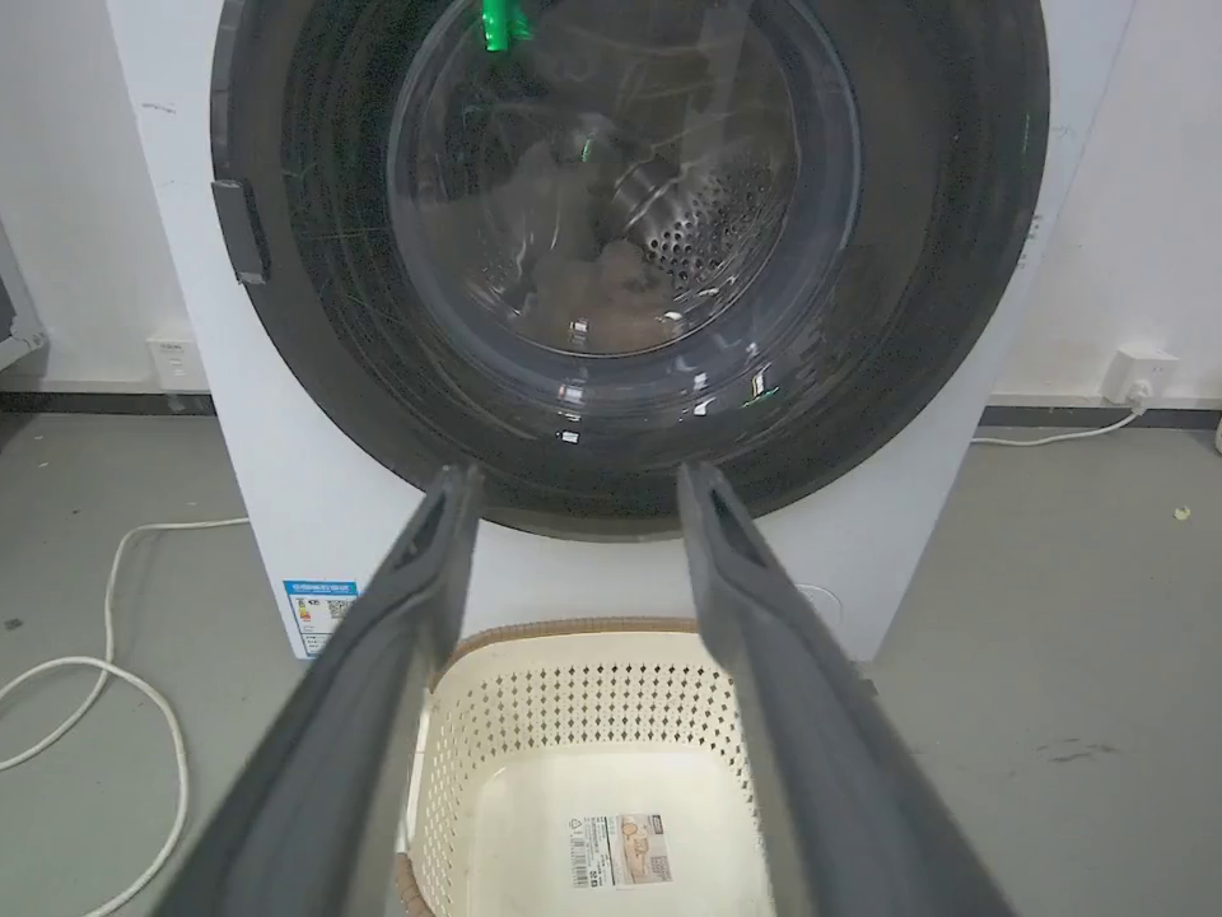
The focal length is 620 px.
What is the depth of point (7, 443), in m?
1.008
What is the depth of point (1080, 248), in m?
0.952
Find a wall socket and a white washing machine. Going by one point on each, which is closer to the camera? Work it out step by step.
Wall socket: at (1142, 364), depth ≈ 103.3 cm
White washing machine: at (598, 240), depth ≈ 45.3 cm
Depths: 45.3 < 103.3
Closer to the camera: white washing machine
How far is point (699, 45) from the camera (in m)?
0.375
